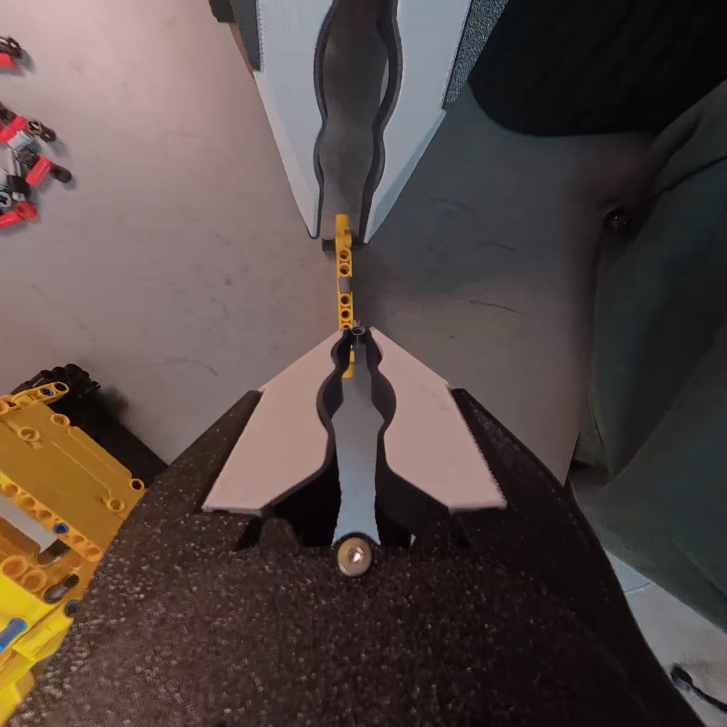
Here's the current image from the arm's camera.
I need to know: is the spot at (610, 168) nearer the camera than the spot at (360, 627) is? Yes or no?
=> No
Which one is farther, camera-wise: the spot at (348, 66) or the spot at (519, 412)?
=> The spot at (519, 412)
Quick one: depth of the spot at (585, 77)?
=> 0.165 m
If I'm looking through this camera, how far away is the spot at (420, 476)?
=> 0.070 m
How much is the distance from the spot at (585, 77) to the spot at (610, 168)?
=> 0.057 m
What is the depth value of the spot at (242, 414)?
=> 0.087 m
